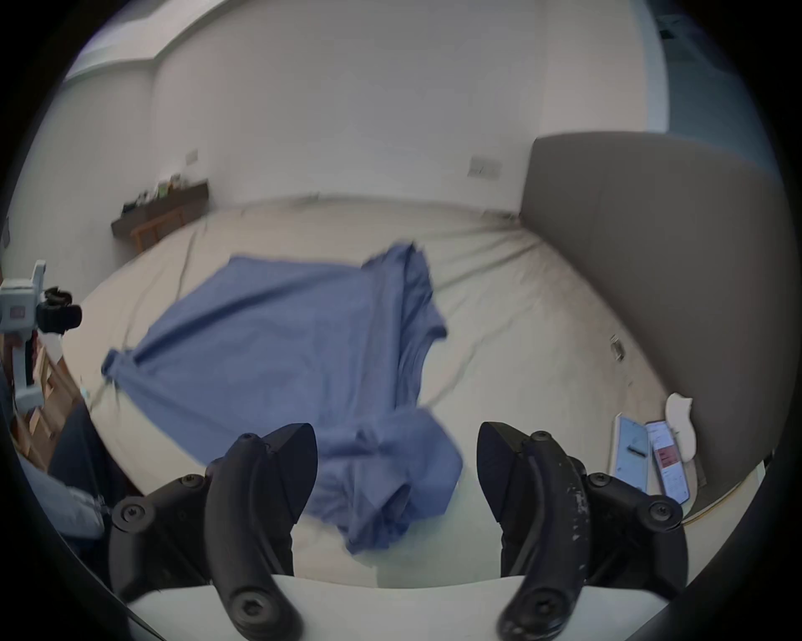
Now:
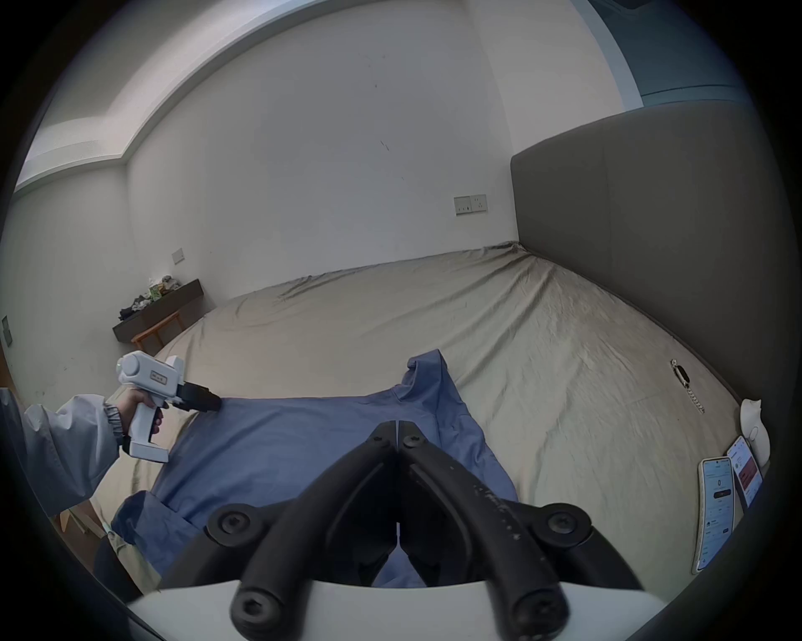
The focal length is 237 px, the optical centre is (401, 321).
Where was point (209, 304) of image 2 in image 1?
[213, 205]
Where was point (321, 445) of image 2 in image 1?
[309, 306]
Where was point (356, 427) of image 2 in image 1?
[340, 298]
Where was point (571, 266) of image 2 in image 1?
[555, 245]
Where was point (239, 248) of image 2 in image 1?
[255, 157]
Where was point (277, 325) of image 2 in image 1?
[282, 227]
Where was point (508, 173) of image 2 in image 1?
[528, 151]
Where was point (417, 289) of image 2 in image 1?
[414, 223]
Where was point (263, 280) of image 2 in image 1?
[271, 191]
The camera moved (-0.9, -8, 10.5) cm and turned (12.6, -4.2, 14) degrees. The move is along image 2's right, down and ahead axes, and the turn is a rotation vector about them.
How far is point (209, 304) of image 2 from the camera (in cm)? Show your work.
Same point in image 1: (213, 205)
Lens distortion: too large to triangulate
Estimated depth ≈ 151.1 cm
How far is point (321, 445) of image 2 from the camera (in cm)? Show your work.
Same point in image 1: (309, 306)
Lens distortion: too large to triangulate
Estimated depth ≈ 29.7 cm
